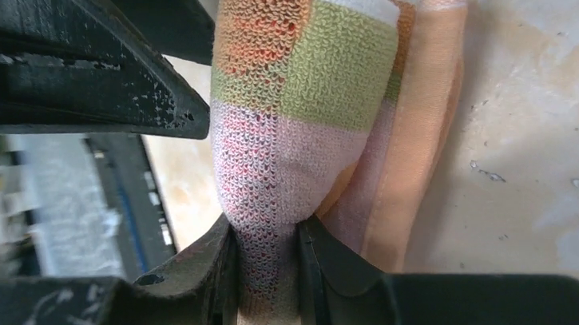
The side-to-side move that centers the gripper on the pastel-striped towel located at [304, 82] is 0.4 in to the right.
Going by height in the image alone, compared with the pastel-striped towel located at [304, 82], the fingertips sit lower.
